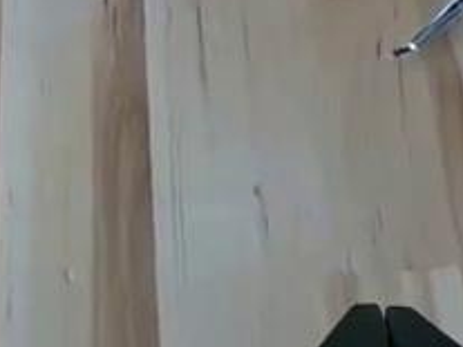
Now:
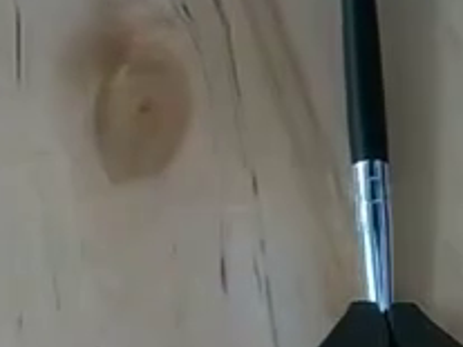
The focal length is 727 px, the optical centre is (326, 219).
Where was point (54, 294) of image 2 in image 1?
[295, 44]
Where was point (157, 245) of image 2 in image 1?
[346, 30]
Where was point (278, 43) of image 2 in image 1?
out of view
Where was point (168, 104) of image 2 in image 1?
out of view
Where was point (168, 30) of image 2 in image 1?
out of view
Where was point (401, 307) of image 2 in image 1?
on the gripper
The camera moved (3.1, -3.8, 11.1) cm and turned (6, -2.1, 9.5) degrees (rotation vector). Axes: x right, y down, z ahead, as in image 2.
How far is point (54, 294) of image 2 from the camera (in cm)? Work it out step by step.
Same point in image 1: (295, 44)
Lens distortion: small
Corrected for the turn = (295, 44) rotated by (-6, 2.1, -9.5) degrees = (300, 128)
Shift in x = 300 - 54 = 246 px
Pixels from centre = 300 - 326 = -26 px
Depth = (focal length × move right - pixels from centre × move ahead) / shift = (727 × 3.1 - (-26) × 11.1) / 246 = (2253.7 - (-288.6)) / 246 = 2542.3 / 246 = 10.3 cm
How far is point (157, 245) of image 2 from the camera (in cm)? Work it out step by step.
Same point in image 1: (346, 30)
Lens distortion: small
Corrected for the turn = (346, 30) rotated by (-6, 2.1, -9.5) degrees = (347, 106)
Shift in x = 347 - 157 = 190 px
Pixels from centre = 347 - 326 = 21 px
Depth = (focal length × move right - pixels from centre × move ahead) / shift = (727 × 3.1 - 21 × 11.1) / 190 = (2253.7 - 233.1) / 190 = 2020.6 / 190 = 10.6 cm
